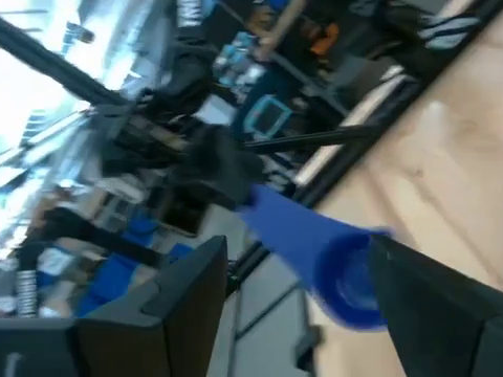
(1) How far apart sideways are the gripper tips and the blue cup at pixel column 330, row 261, and in what direction?
Solution: 21 mm to the right
(2) how far in front of the tool tip is the blue cup at pixel column 330, row 261, along the approach
Solution: approx. 42 mm
(3) To aim straight at the blue cup at pixel column 330, row 261, how far up or down in the gripper's own frame should the gripper travel?
Solution: 32 mm down
